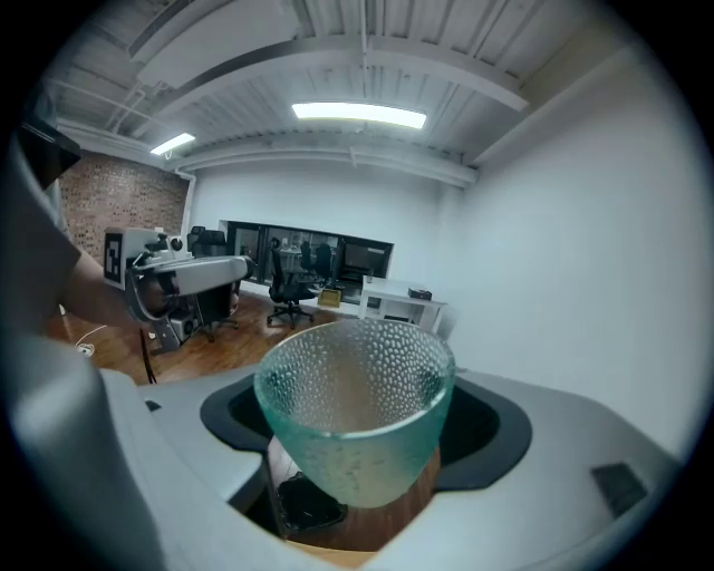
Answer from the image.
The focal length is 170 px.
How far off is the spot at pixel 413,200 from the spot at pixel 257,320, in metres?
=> 2.76 m
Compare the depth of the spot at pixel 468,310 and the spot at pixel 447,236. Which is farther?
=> the spot at pixel 447,236
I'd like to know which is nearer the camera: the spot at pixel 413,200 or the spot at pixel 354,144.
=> the spot at pixel 354,144
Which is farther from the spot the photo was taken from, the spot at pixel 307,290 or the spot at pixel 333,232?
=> the spot at pixel 333,232
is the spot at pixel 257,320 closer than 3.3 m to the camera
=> yep
